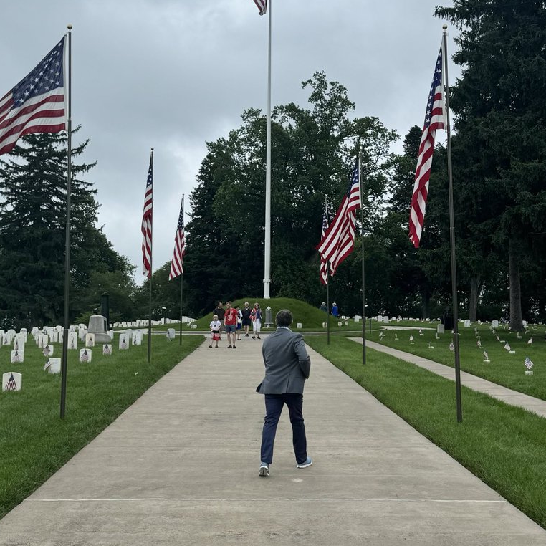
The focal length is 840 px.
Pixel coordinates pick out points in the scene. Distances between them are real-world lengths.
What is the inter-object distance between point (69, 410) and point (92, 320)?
20.6 meters

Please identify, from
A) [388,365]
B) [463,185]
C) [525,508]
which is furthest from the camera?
[463,185]

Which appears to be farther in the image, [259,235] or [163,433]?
[259,235]

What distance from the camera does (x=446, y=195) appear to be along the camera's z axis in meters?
40.3

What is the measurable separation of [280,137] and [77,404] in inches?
2507

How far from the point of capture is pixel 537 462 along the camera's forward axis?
990 centimetres

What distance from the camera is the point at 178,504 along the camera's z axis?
7.77 meters

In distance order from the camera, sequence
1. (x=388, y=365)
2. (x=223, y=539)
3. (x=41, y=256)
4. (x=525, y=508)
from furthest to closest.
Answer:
(x=41, y=256) → (x=388, y=365) → (x=525, y=508) → (x=223, y=539)

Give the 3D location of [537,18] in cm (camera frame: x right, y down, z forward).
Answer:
(1204, -1156, 3793)

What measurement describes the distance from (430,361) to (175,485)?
1917 cm

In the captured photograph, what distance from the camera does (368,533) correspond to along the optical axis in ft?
22.4

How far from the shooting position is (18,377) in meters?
17.3

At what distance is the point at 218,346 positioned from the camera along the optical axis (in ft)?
111

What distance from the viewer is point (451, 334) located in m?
45.2

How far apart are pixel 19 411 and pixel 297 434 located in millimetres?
6267

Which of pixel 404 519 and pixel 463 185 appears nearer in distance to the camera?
pixel 404 519

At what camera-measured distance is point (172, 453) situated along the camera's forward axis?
34.1ft

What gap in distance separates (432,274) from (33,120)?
37.7 metres

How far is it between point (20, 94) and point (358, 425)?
7.19m

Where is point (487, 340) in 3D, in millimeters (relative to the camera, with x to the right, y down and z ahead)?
(9674, 3031, 38470)

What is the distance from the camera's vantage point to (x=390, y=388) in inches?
700

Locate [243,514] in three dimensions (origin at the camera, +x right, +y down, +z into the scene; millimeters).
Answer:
(-255, 2092, 7403)
